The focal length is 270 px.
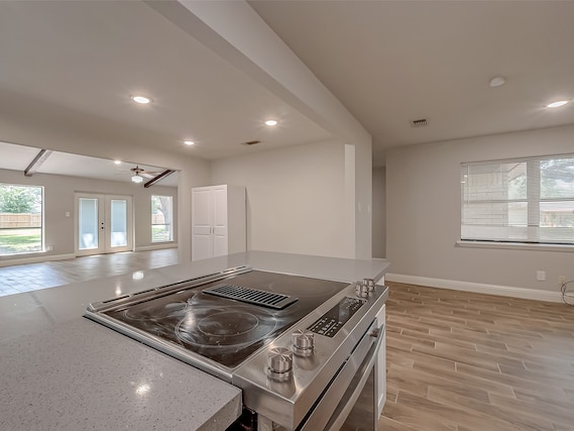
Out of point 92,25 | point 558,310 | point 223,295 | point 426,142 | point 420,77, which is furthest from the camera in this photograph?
point 426,142

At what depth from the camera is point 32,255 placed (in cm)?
668

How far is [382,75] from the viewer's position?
2.33 meters

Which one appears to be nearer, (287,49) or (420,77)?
(287,49)

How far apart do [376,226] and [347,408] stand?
20.6 feet

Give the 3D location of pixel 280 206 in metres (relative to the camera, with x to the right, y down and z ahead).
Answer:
(-0.12, -0.16, 4.64)

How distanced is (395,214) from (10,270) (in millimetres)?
8390

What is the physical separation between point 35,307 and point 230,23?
1517 mm

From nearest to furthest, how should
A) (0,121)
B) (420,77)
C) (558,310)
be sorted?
(420,77) → (0,121) → (558,310)

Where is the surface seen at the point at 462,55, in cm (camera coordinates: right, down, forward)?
(131, -121, 207)

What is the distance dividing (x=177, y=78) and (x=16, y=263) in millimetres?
7516

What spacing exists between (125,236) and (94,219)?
109cm

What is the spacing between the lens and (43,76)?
2128 mm

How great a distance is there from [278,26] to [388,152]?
12.2 ft

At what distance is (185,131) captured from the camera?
3.64m

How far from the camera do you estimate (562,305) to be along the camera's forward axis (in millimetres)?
3664

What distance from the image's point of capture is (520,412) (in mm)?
1748

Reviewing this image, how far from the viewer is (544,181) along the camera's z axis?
3.92m

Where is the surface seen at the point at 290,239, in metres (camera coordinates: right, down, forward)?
(0.04, 0.41, 4.52)

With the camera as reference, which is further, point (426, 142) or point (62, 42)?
point (426, 142)

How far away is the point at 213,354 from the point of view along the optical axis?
61 centimetres

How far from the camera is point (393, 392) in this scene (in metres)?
1.90

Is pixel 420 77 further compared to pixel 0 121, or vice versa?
pixel 0 121
